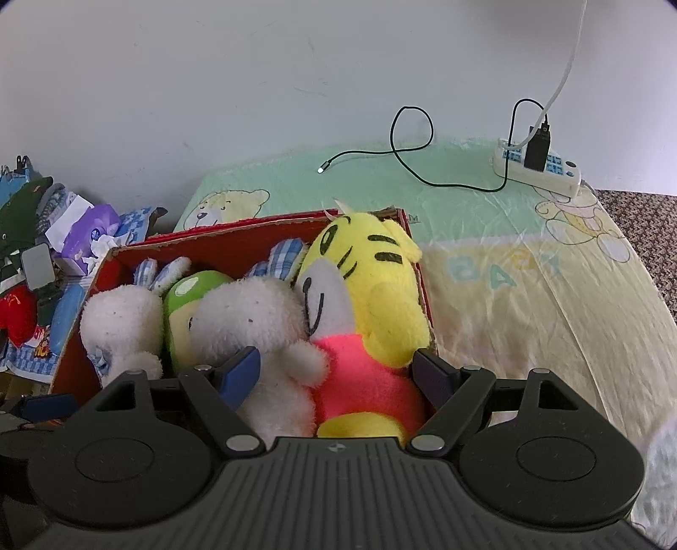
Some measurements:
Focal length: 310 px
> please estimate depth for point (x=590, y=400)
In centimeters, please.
roughly 22.3 cm
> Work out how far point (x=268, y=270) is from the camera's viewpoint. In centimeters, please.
roughly 23.8 cm
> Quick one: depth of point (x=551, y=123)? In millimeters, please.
roughly 517 mm
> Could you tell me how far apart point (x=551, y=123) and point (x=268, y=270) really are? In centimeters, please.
roughly 67.4 cm
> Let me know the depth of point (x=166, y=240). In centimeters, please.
roughly 25.9 cm
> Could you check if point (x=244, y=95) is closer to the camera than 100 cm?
yes
